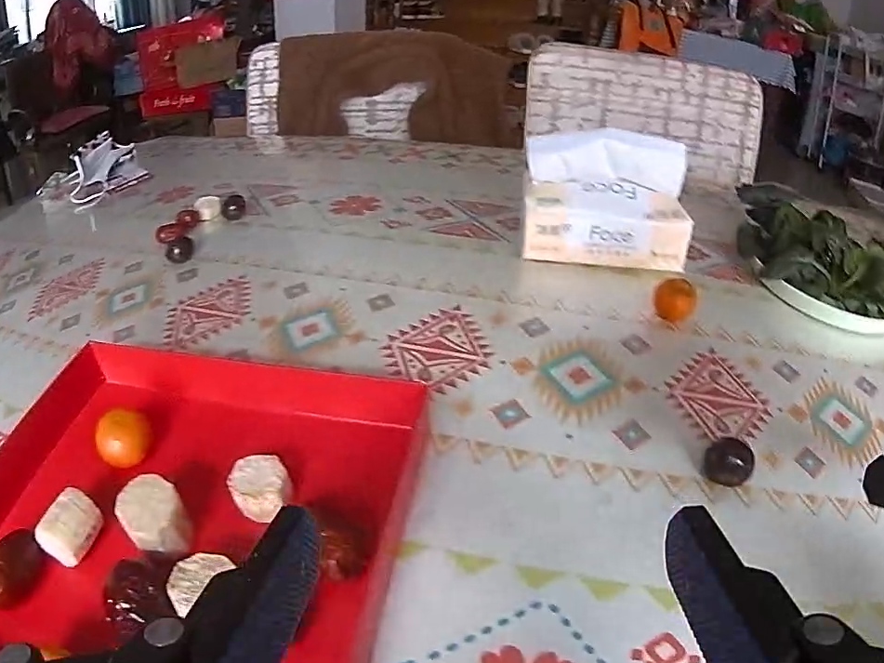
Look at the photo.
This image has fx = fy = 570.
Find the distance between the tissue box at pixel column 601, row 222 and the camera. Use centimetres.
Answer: 43.7 centimetres.
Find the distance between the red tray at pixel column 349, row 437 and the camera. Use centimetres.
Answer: 30.1 centimetres.
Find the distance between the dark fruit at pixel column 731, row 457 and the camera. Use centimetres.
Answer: 27.7 centimetres.
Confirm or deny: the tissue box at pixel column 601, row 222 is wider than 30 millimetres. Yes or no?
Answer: Yes.
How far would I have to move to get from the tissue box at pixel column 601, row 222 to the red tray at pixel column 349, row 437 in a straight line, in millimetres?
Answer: 260 millimetres.
